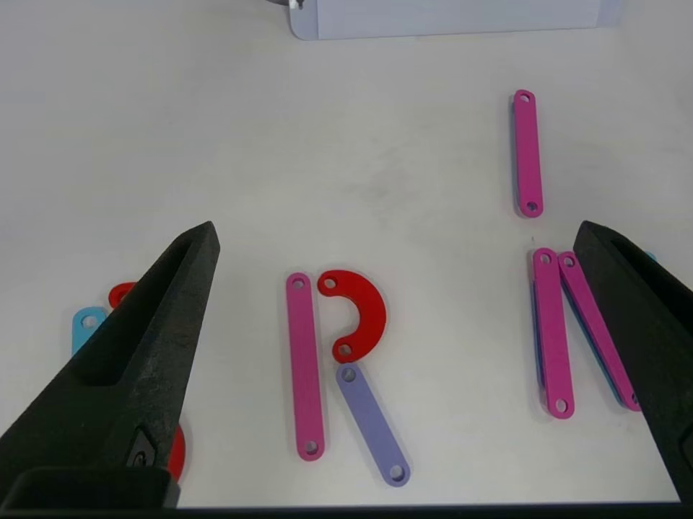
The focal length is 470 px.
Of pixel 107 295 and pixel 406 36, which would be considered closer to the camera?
pixel 107 295

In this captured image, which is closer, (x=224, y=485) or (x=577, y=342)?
(x=224, y=485)

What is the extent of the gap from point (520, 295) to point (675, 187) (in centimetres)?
20.3

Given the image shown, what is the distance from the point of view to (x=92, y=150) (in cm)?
37.7

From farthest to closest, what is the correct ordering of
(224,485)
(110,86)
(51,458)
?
(110,86)
(224,485)
(51,458)

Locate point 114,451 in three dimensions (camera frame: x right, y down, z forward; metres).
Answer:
(-0.033, 0.028, 0.068)

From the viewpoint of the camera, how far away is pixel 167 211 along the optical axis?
36.3cm

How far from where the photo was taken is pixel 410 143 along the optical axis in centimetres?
40.8

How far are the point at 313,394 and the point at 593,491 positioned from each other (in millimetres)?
206

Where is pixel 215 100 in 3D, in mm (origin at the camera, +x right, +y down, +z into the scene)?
(-113, -138, 406)

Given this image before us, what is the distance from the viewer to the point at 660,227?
40.2cm

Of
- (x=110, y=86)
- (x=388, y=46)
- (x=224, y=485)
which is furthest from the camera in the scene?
(x=388, y=46)

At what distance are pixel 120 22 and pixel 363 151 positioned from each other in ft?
0.837

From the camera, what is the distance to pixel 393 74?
43.7cm

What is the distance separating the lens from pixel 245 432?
310 mm

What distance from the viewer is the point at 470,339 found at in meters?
0.348

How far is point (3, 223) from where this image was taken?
0.348 meters

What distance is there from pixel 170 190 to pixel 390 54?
9.57 inches

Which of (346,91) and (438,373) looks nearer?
(438,373)

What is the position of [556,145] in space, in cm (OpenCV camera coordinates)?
(19.7, -10.7, 42.4)

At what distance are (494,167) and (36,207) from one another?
37.0 centimetres

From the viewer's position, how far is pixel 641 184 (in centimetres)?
41.7

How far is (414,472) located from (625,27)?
1.682 feet
